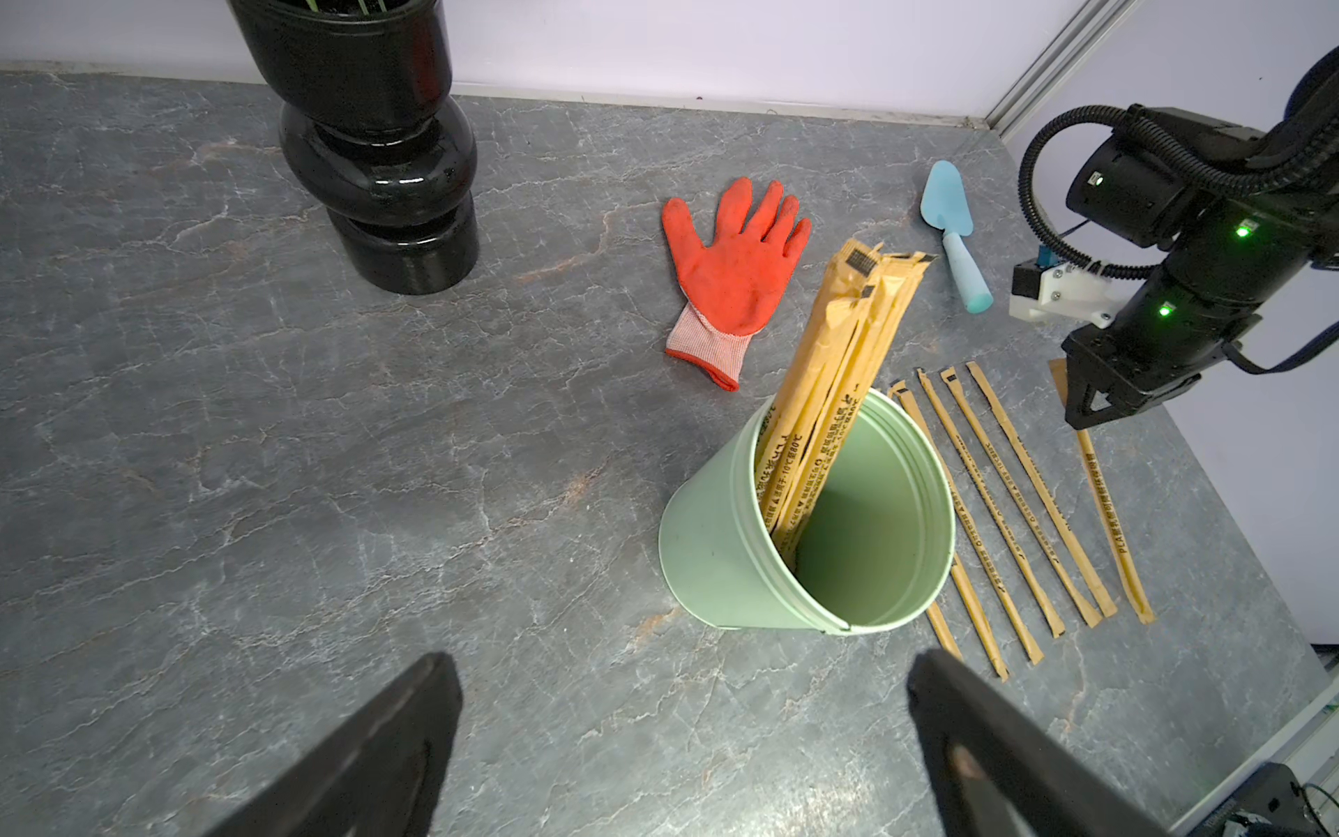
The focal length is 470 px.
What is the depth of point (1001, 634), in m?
0.381
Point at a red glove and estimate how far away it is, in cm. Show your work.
Location: (732, 274)
Edges: (669, 246), (779, 299)
Size in pixels = sqrt((779 - 669)^2 + (299 - 246)^2) = 122 px
Actual size ≈ 10.9 cm
Distance = focal length * actual size / size in pixels = 470 * 10.9 / 122 = 42.0 cm
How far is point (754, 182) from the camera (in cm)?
50.0
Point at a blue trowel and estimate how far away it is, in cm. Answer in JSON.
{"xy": [946, 213], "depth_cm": 55.1}
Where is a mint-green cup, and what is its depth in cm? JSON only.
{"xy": [876, 545], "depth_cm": 25.5}
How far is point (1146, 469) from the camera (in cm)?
50.4
